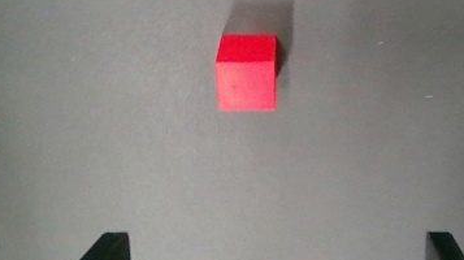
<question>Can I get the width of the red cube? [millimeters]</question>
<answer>Roughly 35mm.</answer>
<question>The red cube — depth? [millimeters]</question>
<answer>Roughly 296mm.</answer>
